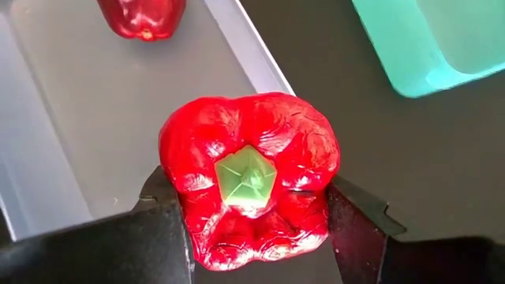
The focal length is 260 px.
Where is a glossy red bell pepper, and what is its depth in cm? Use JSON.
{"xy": [251, 177], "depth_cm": 9.3}
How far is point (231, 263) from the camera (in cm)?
9.9
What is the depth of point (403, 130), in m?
0.24
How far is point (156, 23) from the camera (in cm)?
21.0
